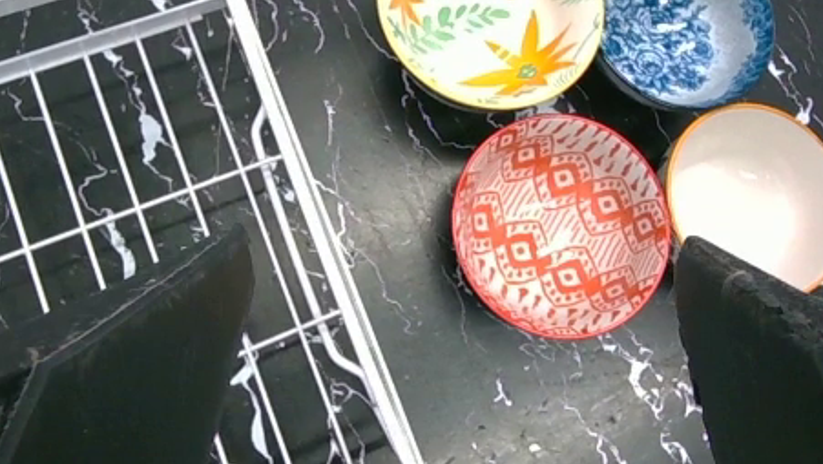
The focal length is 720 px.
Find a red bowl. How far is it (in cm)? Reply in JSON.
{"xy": [561, 218], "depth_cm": 41.7}
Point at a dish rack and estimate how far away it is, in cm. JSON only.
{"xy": [62, 163], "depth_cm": 38.7}
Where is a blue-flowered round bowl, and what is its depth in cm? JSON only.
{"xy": [690, 13], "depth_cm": 45.9}
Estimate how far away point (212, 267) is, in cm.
12.6
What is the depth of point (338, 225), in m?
0.406
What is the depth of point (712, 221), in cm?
42.7
